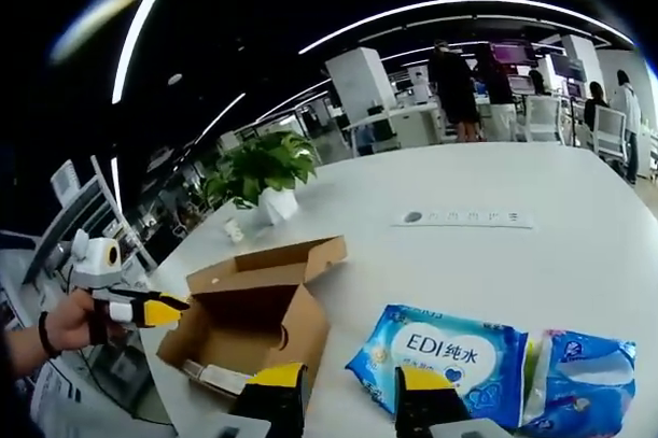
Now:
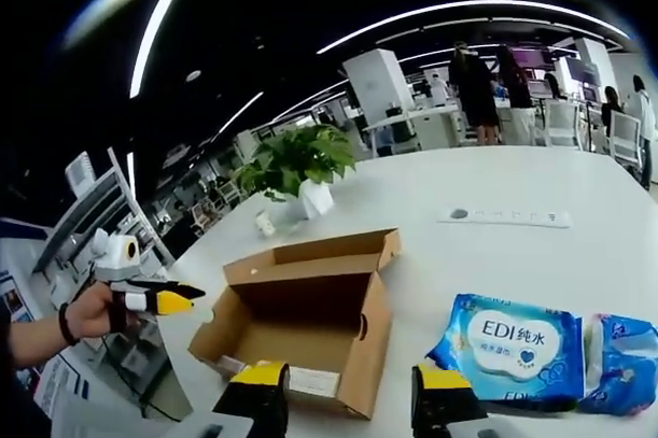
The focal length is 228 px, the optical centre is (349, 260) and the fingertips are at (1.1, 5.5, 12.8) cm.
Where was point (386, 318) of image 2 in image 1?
[317, 327]
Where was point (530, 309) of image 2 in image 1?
[464, 323]
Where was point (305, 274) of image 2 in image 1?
[249, 285]
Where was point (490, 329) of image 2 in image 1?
[415, 344]
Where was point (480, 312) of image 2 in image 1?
[409, 325]
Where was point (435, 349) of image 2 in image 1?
[352, 361]
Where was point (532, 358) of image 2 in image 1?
[459, 378]
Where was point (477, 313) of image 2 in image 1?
[406, 325]
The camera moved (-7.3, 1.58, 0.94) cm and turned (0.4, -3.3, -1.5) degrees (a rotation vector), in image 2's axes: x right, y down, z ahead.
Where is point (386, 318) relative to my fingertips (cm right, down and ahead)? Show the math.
In image 1: (317, 327)
Lens distortion: small
Without the rotation = (317, 327) rotated by (-0.4, 3.3, 1.5) degrees = (328, 328)
Parallax in x = 328 − 386 = -58 px
Pixels from centre = 328 − 349 = -21 px
Depth = (focal length × move right − pixels from centre × move ahead) ÷ parallax = (228 × (-7.3) − (-21) × 0.94) ÷ (-58) = (-1664.4 − (-19.74)) ÷ (-58) = -1644.66 ÷ (-58) = 28.4 cm
Right of the camera ≈ 4.7 cm
Down from the camera ≈ 7.4 cm
From the fingertips = (right, down, depth) − fingertips = (4.7, 7.4, 28.4) − (1.1, 5.5, 12.8) = (3.6, 1.9, 15.6) cm
Between the fingers? no
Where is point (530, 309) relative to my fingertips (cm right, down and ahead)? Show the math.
In image 1: (464, 323)
Lens distortion: too large to triangulate
Estimated depth ≈ 19.6 cm
Right of the camera ≈ 20.7 cm
Down from the camera ≈ 5.6 cm
From the fingertips = (right, down, depth) − fingertips = (20.7, 5.6, 19.6) − (1.1, 5.5, 12.8) = (19.6, 0.1, 6.8) cm
Between the fingers? no
